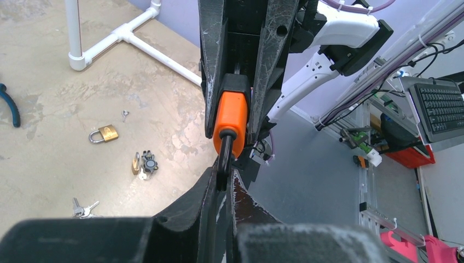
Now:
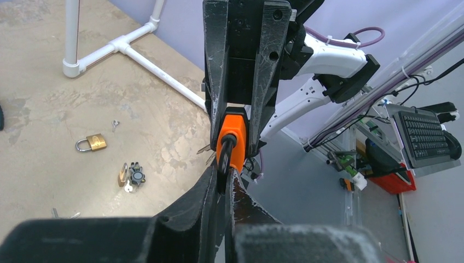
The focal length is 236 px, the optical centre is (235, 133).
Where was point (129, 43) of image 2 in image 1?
[132, 30]
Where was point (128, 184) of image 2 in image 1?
[142, 172]
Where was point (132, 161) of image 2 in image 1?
[144, 150]
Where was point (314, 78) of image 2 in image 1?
[320, 52]
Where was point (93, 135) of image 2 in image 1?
[104, 126]
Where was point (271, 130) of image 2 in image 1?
[279, 111]
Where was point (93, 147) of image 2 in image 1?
[105, 138]
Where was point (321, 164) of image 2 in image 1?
[334, 142]
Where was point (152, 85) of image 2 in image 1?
[159, 72]
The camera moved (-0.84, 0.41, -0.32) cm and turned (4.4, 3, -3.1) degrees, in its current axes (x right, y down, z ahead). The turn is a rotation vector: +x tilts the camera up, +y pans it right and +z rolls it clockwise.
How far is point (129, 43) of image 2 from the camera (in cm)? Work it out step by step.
Match in image 1: (132, 30)
Lens distortion: small
Corrected for the turn = (132, 30) rotated by (-4.4, -3, 3.1) degrees = (126, 43)
Shift in x = 126 − 129 = -3 px, too small to triangulate
Depth ≈ 76.0 cm
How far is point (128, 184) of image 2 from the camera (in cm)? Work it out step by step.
Match in image 1: (142, 172)
Lens distortion: small
Corrected for the turn = (142, 172) rotated by (-4.4, -3, 3.1) degrees = (123, 186)
Shift in x = 123 − 128 = -5 px, too small to triangulate
Depth ≈ 52.9 cm
